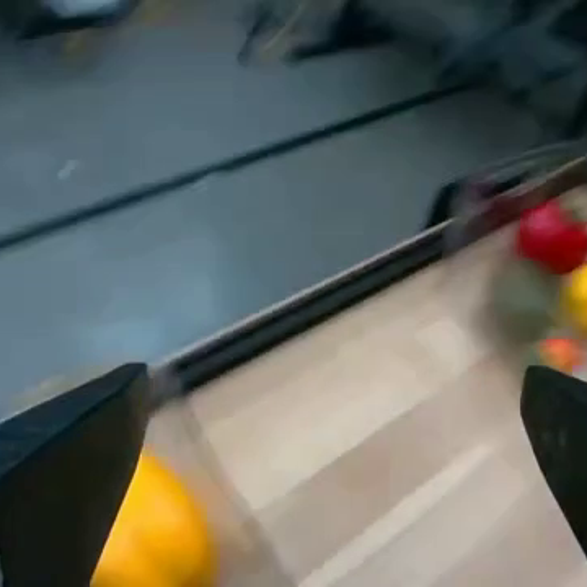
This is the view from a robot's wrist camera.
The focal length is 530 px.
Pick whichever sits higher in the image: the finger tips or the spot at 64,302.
The spot at 64,302.
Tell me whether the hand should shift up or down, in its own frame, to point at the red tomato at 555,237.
Down.
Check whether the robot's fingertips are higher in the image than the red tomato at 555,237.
No.
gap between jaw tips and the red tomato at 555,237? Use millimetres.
415 mm.
